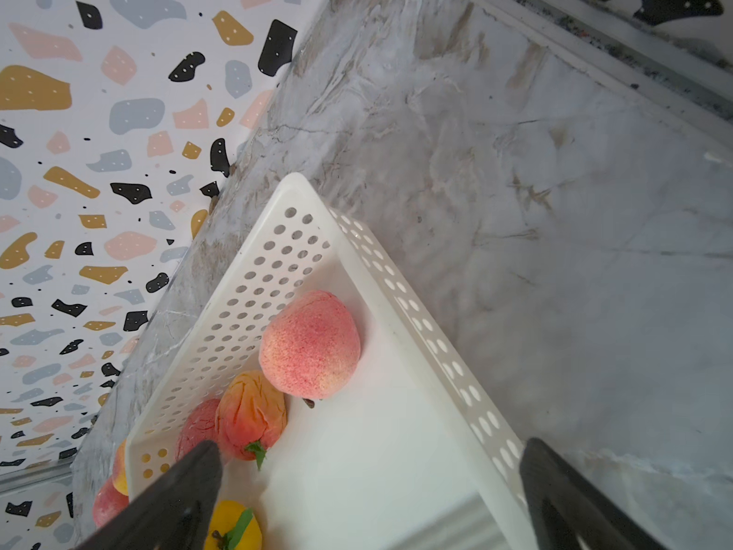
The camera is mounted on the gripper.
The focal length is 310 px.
the orange peach at <310, 350> distance along gripper axis: 10 centimeters
the orange peach at <310, 350> left-right relation to gripper: Left
